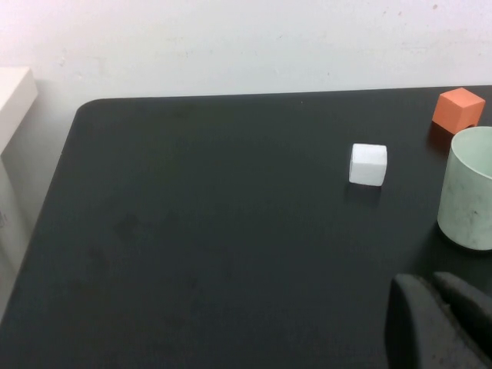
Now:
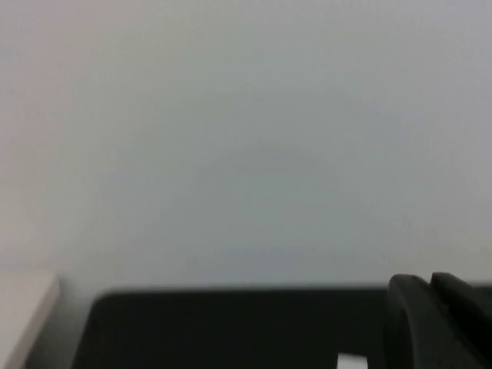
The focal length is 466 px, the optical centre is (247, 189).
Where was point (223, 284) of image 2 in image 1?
[220, 90]
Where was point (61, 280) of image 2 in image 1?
[37, 83]
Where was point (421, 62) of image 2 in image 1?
out of view
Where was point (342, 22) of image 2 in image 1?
out of view
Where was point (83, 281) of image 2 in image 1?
[63, 86]
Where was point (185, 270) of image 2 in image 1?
[177, 73]
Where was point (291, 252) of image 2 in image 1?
[297, 48]
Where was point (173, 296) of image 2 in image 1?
[165, 103]
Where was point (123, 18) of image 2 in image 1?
out of view
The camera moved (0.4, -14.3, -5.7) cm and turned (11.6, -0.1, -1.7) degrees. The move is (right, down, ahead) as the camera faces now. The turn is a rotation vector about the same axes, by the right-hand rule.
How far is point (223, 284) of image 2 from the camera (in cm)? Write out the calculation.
Match in image 1: (220, 90)
Lens distortion: small
With the camera's turn undone = (220, 90) rotated by (-11.6, 0.1, 1.7) degrees = (223, 185)
Shift in y = 185 - 284 = -99 px
Pixels from centre = 185 - 189 = -4 px
Depth = (focal length * move down - pixels from centre * move ahead) / shift = (466 * (-14.3) - (-4) * (-5.7)) / (-99) = (-6663.8 - 22.8) / (-99) = -6686.6 / (-99) = 67.5 cm
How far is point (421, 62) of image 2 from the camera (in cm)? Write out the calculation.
Match in image 1: out of view, so can't triangulate
Depth by eye: about 55.1 cm
